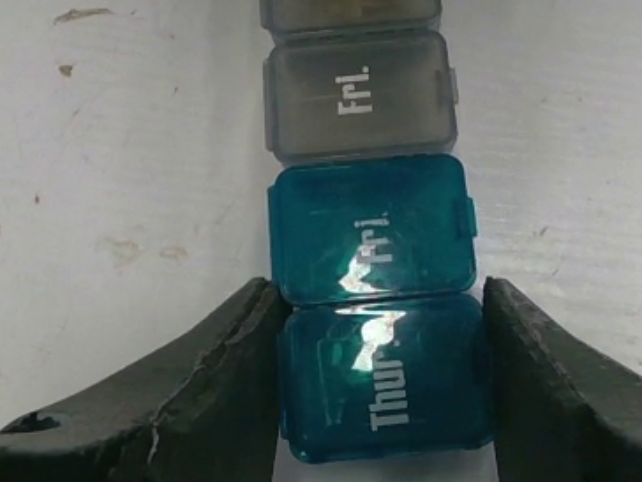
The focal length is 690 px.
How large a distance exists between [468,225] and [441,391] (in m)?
0.032

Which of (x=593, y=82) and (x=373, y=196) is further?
(x=593, y=82)

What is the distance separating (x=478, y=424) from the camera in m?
0.124

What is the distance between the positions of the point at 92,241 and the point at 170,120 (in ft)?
0.116

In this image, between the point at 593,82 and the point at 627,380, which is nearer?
the point at 627,380

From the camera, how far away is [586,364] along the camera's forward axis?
93 mm

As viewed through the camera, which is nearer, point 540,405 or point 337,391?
point 540,405

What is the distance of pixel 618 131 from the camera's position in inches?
6.04

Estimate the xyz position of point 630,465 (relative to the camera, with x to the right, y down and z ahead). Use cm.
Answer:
(2.8, 2.1, 6.2)

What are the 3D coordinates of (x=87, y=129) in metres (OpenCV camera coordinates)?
(-0.060, -0.029, 0.182)

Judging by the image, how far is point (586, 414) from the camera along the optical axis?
78 mm

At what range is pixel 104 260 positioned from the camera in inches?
6.82

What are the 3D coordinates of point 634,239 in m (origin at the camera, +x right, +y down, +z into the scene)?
(0.070, 0.000, 0.148)

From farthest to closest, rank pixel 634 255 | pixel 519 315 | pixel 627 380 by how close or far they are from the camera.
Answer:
1. pixel 634 255
2. pixel 519 315
3. pixel 627 380

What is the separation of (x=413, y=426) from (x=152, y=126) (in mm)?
101

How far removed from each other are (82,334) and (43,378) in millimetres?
13

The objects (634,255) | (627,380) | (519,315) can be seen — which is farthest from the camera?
(634,255)

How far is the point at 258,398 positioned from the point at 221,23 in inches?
3.99

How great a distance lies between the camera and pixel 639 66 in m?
0.155

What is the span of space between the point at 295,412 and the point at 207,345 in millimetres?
31

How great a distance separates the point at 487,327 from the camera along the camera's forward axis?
0.130 m

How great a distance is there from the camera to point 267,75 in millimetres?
149

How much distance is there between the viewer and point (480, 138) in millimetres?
160
